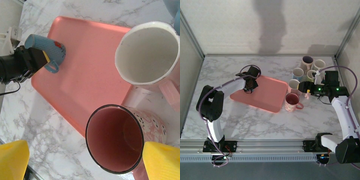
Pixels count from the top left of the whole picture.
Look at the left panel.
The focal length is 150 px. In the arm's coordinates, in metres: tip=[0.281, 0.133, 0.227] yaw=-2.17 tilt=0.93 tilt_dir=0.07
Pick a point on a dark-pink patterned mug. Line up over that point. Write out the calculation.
Dark-pink patterned mug: pixel (115, 139)
Going straight down, the gripper lands at: (153, 137)
Offset right in the picture: about -0.076 m
Offset up in the picture: about -0.006 m
Picture right, in the arm's axes = (cos(yaw), sin(yaw)) = (cos(-2.17), sin(-2.17)) = (-0.564, -0.826)
Picture up, in the arm's axes = (-sin(yaw), cos(yaw)) = (0.826, -0.564)
Move = offset right * picture right + offset up * picture up = -0.076 * (-0.564, -0.826) + (-0.006) * (0.826, -0.564) = (0.038, 0.066) m
New position = tip + move = (0.281, 0.133) + (0.038, 0.066) = (0.319, 0.199) m
Distance to move = sqrt(0.038^2 + 0.066^2) = 0.076 m
Already lined up (within 0.02 m)? 0.076 >= 0.02, so no
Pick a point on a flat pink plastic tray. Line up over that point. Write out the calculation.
Flat pink plastic tray: pixel (89, 75)
Going straight down, the gripper lands at: (153, 137)
Offset right in the picture: about -0.163 m
Offset up in the picture: about 0.149 m
Picture right, in the arm's axes = (cos(yaw), sin(yaw)) = (cos(-2.17), sin(-2.17)) = (-0.564, -0.826)
Picture up, in the arm's axes = (-sin(yaw), cos(yaw)) = (0.826, -0.564)
Move = offset right * picture right + offset up * picture up = -0.163 * (-0.564, -0.826) + 0.149 * (0.826, -0.564) = (0.215, 0.051) m
New position = tip + move = (0.281, 0.133) + (0.215, 0.051) = (0.496, 0.184) m
Distance to move = sqrt(0.215^2 + 0.051^2) = 0.221 m
Already lined up (within 0.02 m)? 0.221 >= 0.02, so no
